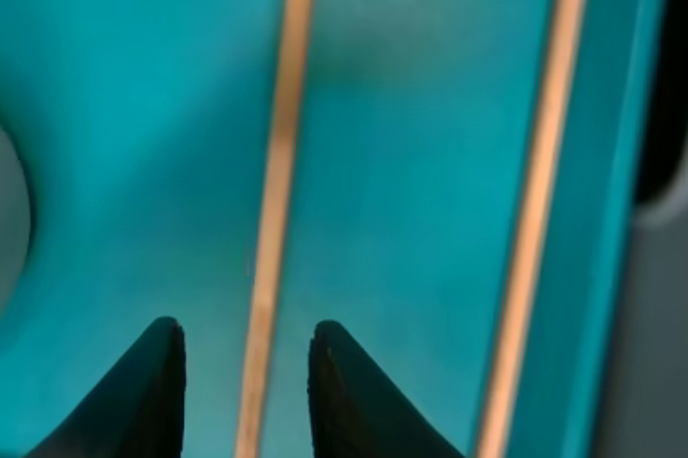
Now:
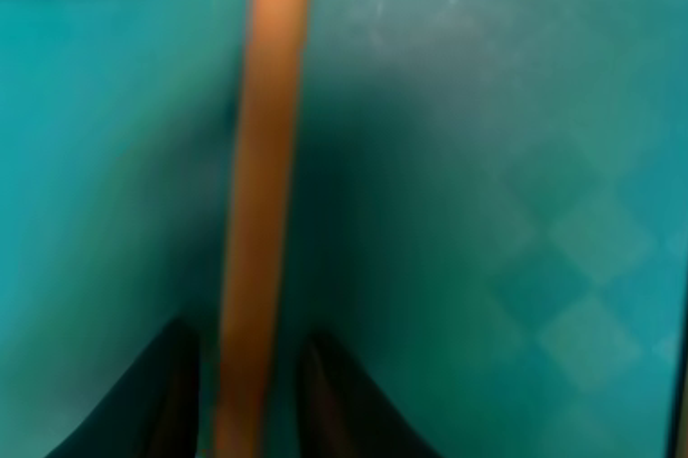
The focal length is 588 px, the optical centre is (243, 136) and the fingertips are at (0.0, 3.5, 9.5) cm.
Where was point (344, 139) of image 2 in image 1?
[337, 66]
